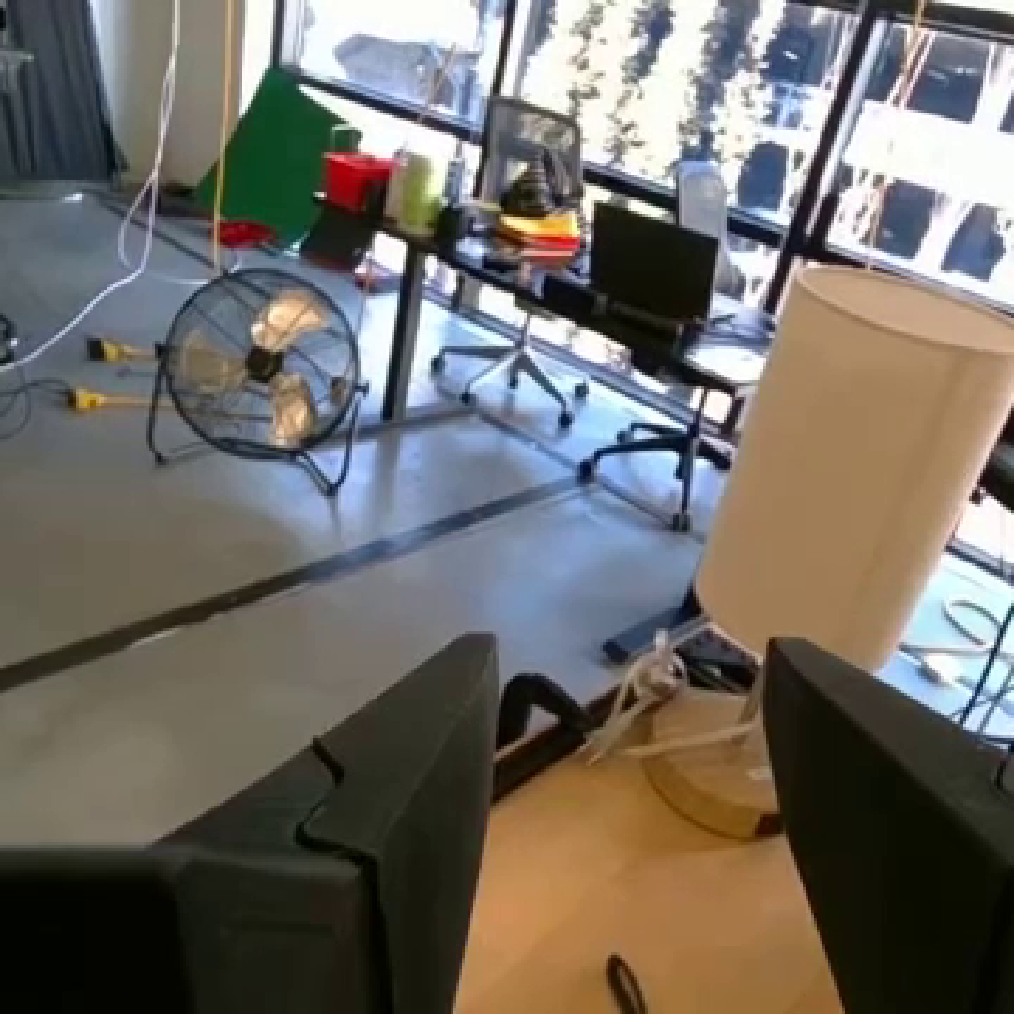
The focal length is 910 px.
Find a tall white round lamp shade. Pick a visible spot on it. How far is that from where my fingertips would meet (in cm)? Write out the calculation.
Where the fingertips would meet: pixel (628, 675), depth ≈ 11.0 cm
Tall white round lamp shade: pixel (902, 361), depth ≈ 52.3 cm
Ahead = object depth − fingertip depth = 52.3 − 11.0 = 41.3 cm
Right of the fingertips ≈ 19.6 cm
Down from the fingertips ≈ -10.8 cm
Straight-line distance = √(ahead² + right² + down²) = √(41.3² + 19.6² + (-10.8)²) = 47.0 cm
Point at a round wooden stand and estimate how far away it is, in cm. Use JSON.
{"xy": [714, 778], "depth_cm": 71.9}
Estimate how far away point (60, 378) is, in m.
3.01
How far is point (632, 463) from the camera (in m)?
3.48
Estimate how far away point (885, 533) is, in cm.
57.4
